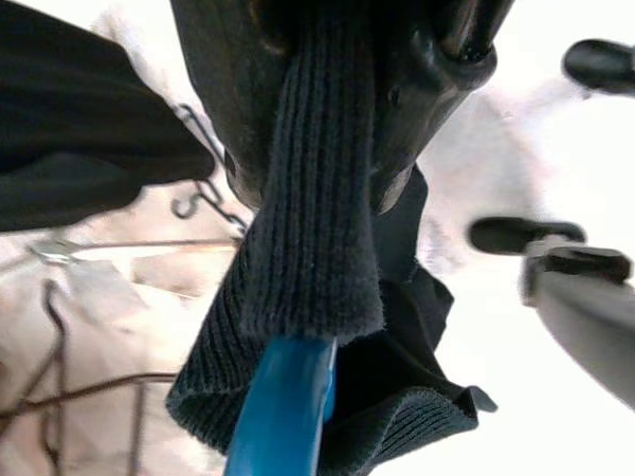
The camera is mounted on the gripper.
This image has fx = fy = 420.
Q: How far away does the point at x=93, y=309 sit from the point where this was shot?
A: 1.012 m
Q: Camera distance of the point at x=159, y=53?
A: 0.860 m
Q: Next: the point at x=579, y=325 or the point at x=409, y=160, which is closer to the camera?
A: the point at x=409, y=160
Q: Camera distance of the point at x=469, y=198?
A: 0.725 m
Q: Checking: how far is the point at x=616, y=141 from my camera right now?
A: 0.658 m
